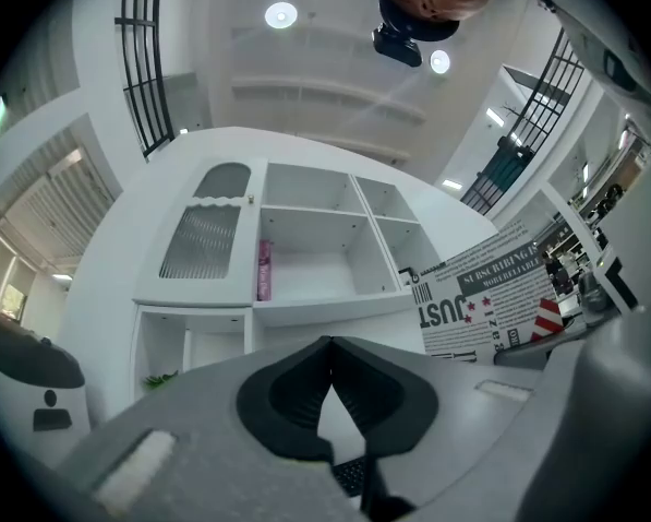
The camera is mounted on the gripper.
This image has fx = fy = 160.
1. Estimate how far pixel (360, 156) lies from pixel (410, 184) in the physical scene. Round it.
Around 0.63 metres.
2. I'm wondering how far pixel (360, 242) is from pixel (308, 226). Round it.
Around 0.22 metres.
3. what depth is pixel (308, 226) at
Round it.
Around 0.60 metres.
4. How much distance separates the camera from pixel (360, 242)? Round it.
Around 0.66 metres.
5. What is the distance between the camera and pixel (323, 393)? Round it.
Around 0.09 metres.
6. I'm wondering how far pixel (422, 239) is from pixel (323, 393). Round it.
Around 0.76 metres.
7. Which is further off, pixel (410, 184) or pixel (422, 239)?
Pixel (410, 184).
